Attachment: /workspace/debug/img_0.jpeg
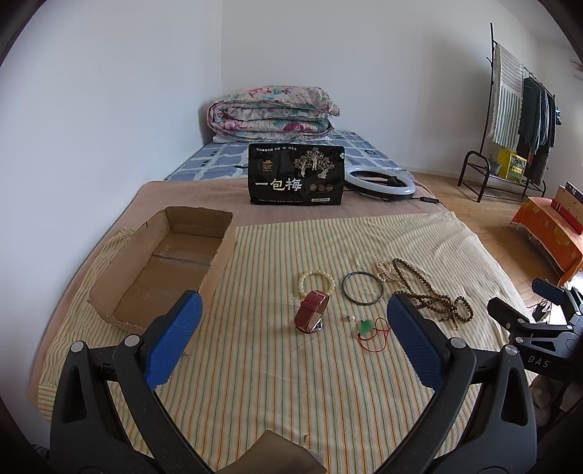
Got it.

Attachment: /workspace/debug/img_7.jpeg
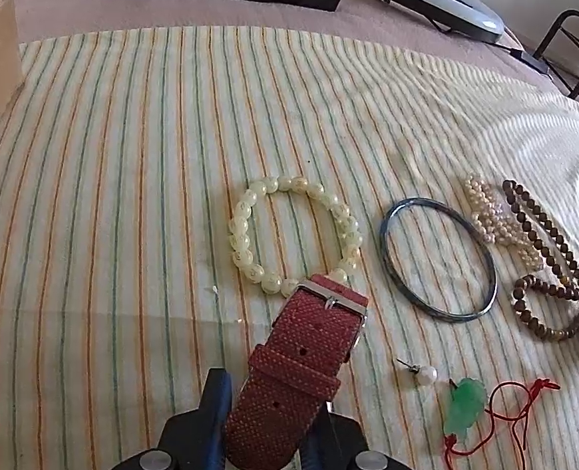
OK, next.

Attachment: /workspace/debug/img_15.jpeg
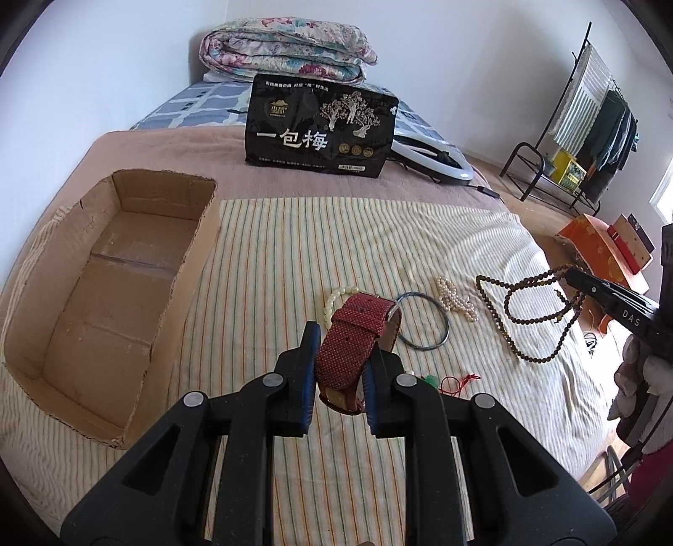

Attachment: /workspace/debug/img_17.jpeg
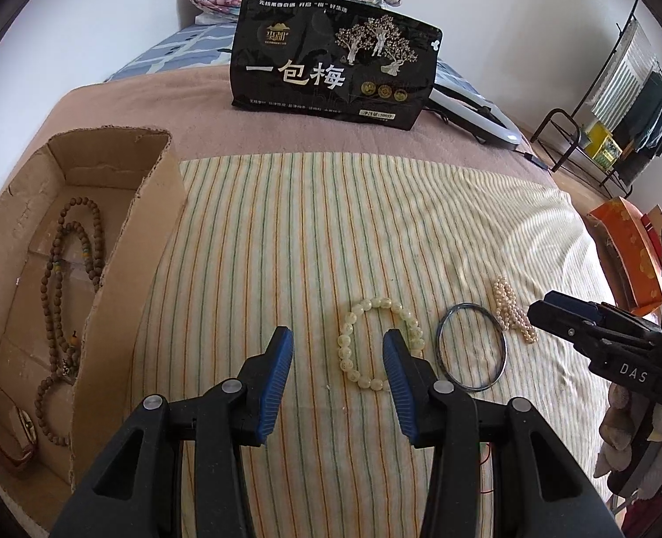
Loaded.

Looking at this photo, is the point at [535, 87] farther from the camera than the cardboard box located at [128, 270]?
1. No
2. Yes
2
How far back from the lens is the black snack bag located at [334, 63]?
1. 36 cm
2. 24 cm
2
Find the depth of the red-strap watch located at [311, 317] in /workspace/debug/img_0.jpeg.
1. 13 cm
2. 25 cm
2
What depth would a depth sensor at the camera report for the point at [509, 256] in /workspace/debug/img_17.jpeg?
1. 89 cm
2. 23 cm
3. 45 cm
2
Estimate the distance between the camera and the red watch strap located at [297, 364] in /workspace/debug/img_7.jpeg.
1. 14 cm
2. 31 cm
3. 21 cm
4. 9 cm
4
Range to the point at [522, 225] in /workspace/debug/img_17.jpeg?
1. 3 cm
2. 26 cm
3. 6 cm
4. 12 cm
2
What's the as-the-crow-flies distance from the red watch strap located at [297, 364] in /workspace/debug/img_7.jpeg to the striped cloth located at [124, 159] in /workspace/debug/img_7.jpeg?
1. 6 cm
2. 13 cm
2
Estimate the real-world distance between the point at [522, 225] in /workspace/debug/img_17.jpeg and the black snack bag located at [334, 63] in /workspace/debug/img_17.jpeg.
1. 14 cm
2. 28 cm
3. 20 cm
2
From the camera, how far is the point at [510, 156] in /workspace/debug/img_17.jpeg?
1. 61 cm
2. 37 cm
2
